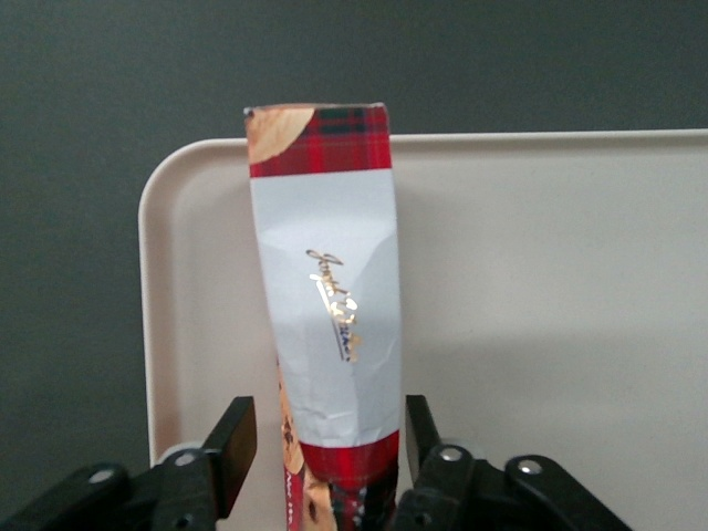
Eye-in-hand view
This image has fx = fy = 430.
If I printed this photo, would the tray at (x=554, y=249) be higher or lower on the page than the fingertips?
higher
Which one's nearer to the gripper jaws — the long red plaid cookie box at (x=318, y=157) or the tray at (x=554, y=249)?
closer: the long red plaid cookie box
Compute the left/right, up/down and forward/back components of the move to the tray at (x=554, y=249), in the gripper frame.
right 0.105 m / up 0.056 m / forward 0.045 m
